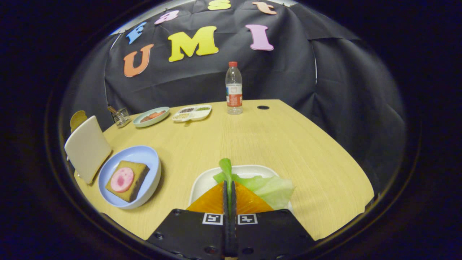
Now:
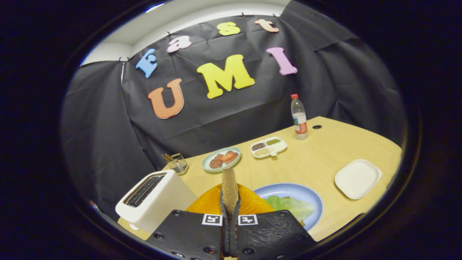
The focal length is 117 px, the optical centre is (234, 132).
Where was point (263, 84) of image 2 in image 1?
[226, 54]
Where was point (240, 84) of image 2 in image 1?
[203, 51]
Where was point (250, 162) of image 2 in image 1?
[167, 124]
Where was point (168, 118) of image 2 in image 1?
[132, 77]
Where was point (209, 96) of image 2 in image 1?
[170, 59]
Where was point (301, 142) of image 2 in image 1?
[227, 116]
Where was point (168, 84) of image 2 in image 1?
[141, 49]
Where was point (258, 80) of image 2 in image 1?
[223, 50]
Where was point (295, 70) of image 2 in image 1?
[270, 48]
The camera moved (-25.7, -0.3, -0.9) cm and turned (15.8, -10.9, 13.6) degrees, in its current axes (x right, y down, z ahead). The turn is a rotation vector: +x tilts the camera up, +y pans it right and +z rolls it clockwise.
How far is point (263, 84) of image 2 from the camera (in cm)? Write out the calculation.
Match in image 1: (226, 54)
Lens distortion: too large to triangulate
Estimated depth: about 76.7 cm
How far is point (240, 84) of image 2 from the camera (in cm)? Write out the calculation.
Match in image 1: (203, 51)
Lens distortion: too large to triangulate
Estimated depth: about 77.9 cm
